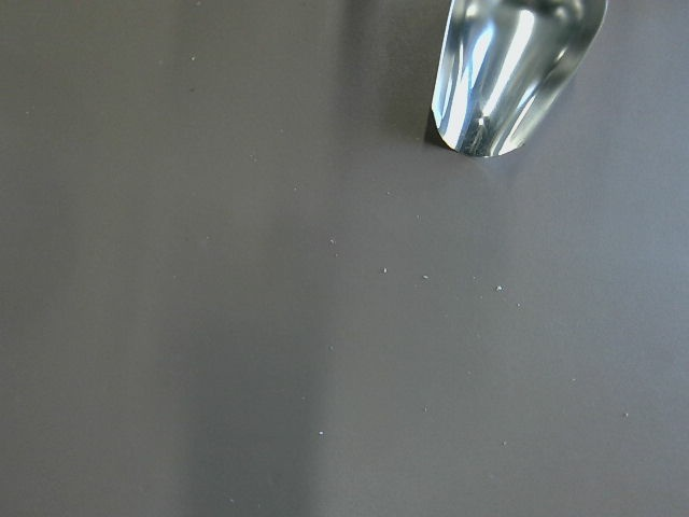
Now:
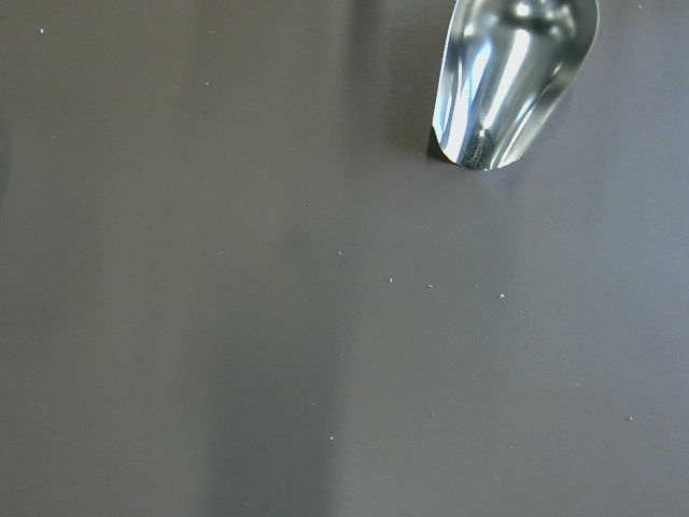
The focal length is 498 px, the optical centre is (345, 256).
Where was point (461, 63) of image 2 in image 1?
[462, 44]
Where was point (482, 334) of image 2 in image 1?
[478, 327]
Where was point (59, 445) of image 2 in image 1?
[34, 438]
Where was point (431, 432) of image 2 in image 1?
[423, 427]
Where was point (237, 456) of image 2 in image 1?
[222, 450]
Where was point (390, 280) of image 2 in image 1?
[384, 270]
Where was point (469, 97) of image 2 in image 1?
[470, 81]
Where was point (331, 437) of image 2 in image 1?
[320, 432]
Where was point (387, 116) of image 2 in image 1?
[383, 99]
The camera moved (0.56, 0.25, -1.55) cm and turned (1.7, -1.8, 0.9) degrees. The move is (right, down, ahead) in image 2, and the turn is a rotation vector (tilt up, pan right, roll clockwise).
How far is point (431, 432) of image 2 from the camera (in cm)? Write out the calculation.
Same point in image 1: (423, 427)
Lens distortion: small
Corrected for the turn = (423, 427) rotated by (-1.7, 1.8, -0.9) degrees = (443, 443)
Shift in x = 443 - 431 = 12 px
Pixels from centre = 443 - 345 = 98 px
Depth = (focal length * move right - pixels from centre * move ahead) / shift = (498 * 0.56 - 98 * (-1.55)) / 12 = (278.88 - (-151.9)) / 12 = 430.78 / 12 = 35.9 cm
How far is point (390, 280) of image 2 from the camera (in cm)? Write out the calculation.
Same point in image 1: (384, 270)
Lens distortion: small
Corrected for the turn = (384, 270) rotated by (-1.7, 1.8, -0.9) degrees = (400, 284)
Shift in x = 400 - 390 = 10 px
Pixels from centre = 400 - 345 = 55 px
Depth = (focal length * move right - pixels from centre * move ahead) / shift = (498 * 0.56 - 55 * (-1.55)) / 10 = (278.88 - (-85.25)) / 10 = 364.13 / 10 = 36.4 cm
